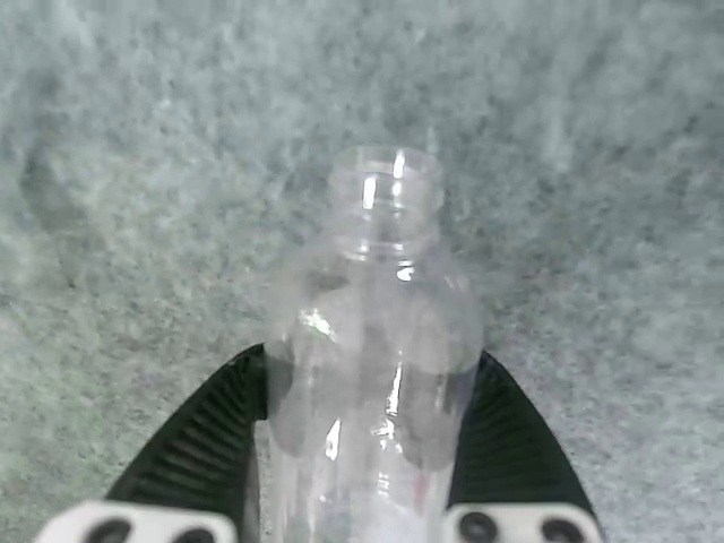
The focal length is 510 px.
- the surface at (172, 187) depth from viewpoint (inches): 4.3
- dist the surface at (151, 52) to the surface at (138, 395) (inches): 3.6
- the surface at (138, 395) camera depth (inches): 5.6
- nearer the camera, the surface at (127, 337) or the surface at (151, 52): surface at (151, 52)
